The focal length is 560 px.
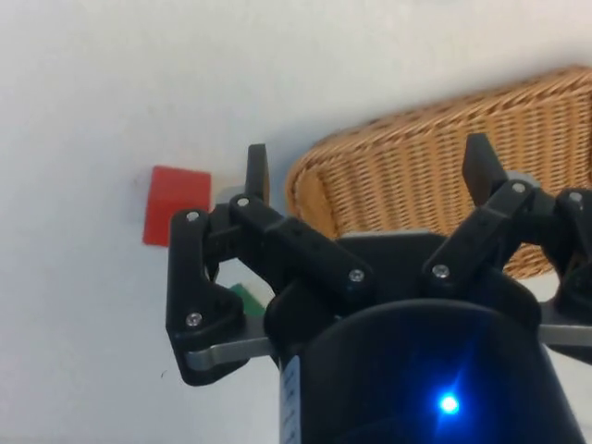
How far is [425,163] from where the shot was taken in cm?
49.0

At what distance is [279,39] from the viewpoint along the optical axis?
1.404 ft

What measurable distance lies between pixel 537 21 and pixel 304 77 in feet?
0.609

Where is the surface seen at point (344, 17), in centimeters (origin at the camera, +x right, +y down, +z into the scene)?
(3.5, -16.1, 42.4)

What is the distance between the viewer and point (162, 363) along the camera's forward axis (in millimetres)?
622

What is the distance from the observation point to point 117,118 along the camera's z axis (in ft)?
1.482

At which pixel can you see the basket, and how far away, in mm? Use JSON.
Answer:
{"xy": [417, 185], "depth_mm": 502}

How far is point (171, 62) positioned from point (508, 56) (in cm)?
26.6

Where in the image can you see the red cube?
(175, 204)

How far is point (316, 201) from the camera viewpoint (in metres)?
0.482

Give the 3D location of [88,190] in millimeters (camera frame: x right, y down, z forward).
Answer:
(-180, -36, 486)

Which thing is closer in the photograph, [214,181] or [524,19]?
[524,19]

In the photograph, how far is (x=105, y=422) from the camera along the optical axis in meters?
0.669

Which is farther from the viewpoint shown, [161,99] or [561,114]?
[561,114]

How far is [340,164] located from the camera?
480mm

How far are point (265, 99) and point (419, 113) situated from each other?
0.125 m

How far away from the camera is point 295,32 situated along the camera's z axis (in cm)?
42.7

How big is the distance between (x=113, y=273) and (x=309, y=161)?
0.242 m

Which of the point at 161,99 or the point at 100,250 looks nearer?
the point at 161,99
